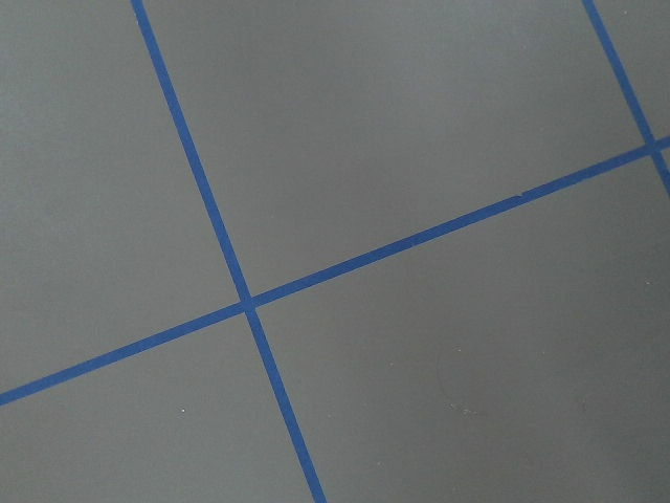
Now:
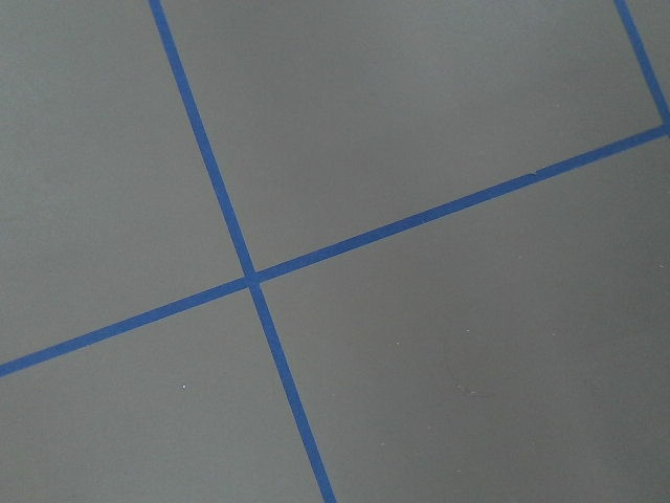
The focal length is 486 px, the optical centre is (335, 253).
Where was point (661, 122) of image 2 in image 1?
[643, 142]
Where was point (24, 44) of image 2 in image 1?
[25, 81]
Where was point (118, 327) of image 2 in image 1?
[119, 353]
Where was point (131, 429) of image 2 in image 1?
[132, 453]
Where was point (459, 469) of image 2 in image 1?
[454, 488]
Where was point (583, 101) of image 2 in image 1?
[566, 124]
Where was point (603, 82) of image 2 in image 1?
[585, 105]
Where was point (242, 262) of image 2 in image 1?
[238, 287]
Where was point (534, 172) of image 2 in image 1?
[520, 194]
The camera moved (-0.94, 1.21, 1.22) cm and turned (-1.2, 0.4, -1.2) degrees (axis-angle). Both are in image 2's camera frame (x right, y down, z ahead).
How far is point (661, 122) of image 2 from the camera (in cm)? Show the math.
Match in image 1: (643, 142)
Lens distortion: small
Corrected for the turn = (643, 142) rotated by (1.2, -0.4, 1.2) degrees = (642, 138)
Parallax in x = 642 − 661 = -19 px
Pixels from centre = 642 − 335 = 307 px
Depth = (focal length × move right − pixels from centre × move ahead) / parallax = (486 × (-0.94) − 307 × 1.22) / (-19) = (-456.84 − 374.54) / (-19) = -831.38 / (-19) = 43.8 cm
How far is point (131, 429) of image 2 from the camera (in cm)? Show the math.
Match in image 1: (132, 453)
Lens distortion: small
Corrected for the turn = (132, 453) rotated by (1.2, -0.4, 1.2) degrees = (126, 437)
Parallax in y = 437 − 429 = 8 px, too small to triangulate
Depth ≈ 42.4 cm
